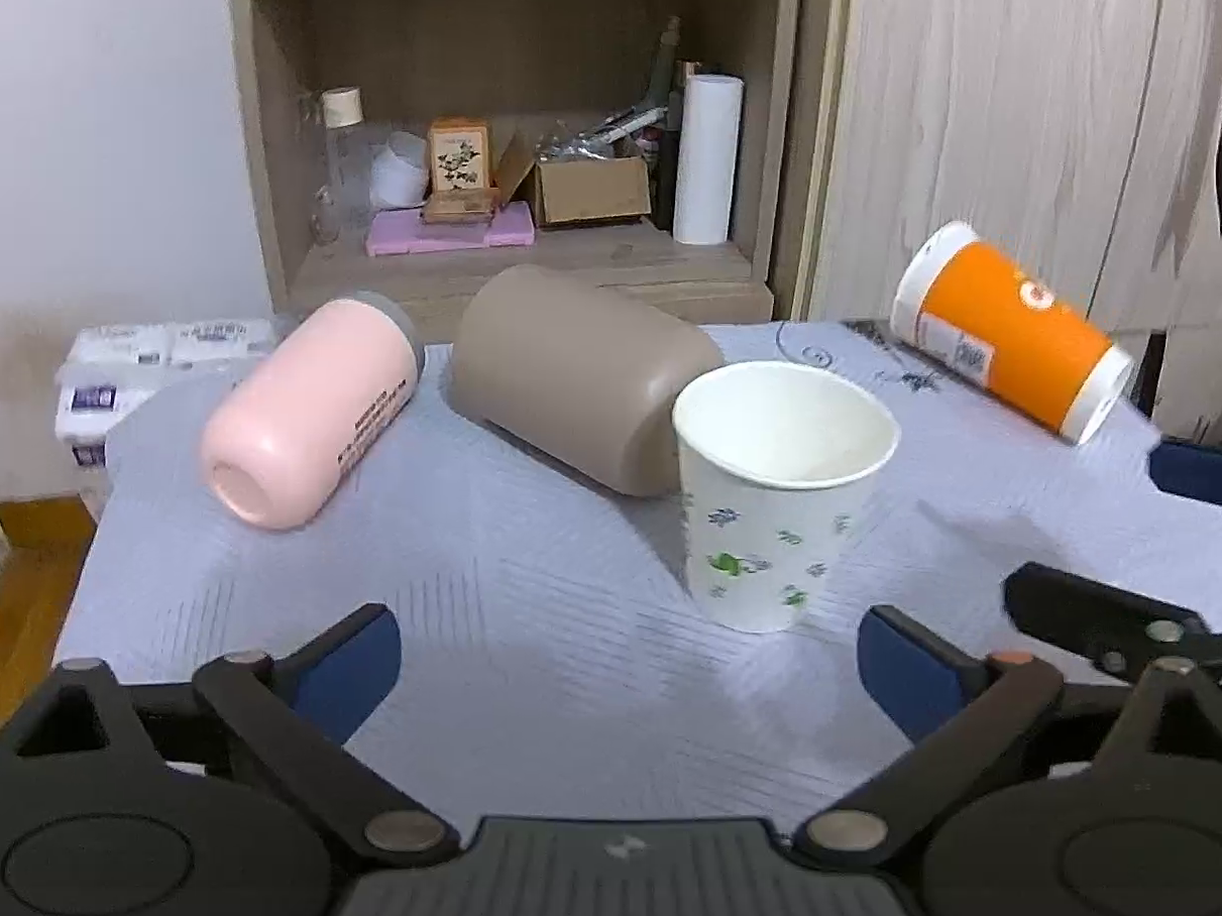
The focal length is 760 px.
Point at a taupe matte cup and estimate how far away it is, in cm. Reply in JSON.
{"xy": [574, 367], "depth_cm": 29.7}
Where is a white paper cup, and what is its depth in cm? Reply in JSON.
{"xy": [782, 449], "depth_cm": 26.8}
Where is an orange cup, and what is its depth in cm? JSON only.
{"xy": [967, 304], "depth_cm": 38.7}
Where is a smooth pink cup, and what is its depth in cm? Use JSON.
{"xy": [284, 440], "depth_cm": 26.9}
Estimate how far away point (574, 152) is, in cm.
79.2
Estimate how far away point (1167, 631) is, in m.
0.120
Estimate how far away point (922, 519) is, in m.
0.321
